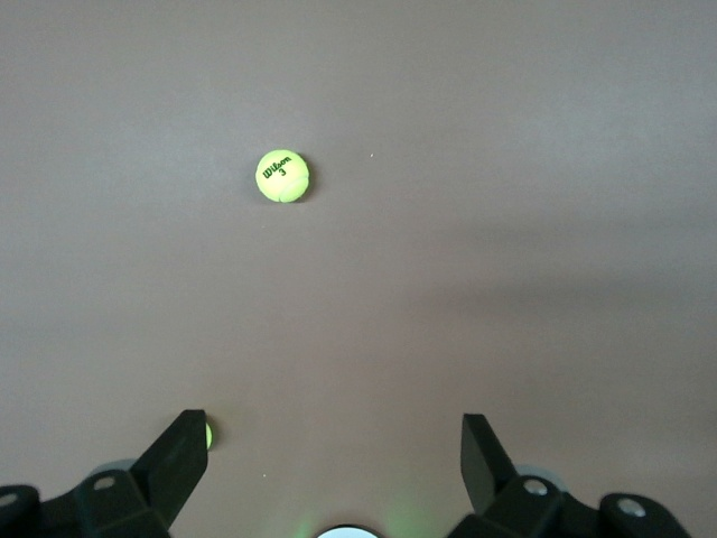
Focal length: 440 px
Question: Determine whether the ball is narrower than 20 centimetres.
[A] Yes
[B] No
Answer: [A]

